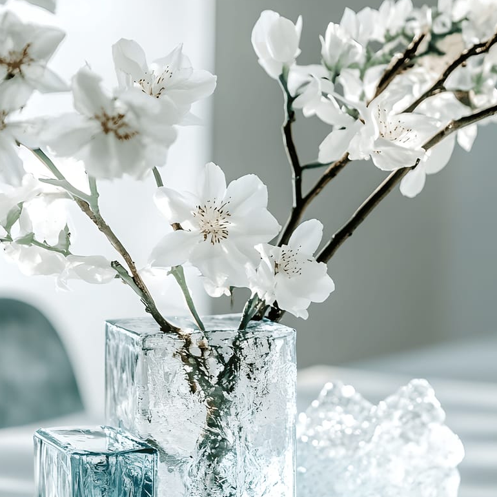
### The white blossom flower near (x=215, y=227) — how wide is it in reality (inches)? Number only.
2.5

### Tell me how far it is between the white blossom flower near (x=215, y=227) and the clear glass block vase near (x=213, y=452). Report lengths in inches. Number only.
4.7

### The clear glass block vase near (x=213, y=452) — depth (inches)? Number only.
36.7

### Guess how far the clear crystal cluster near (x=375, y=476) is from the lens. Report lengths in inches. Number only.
41.4

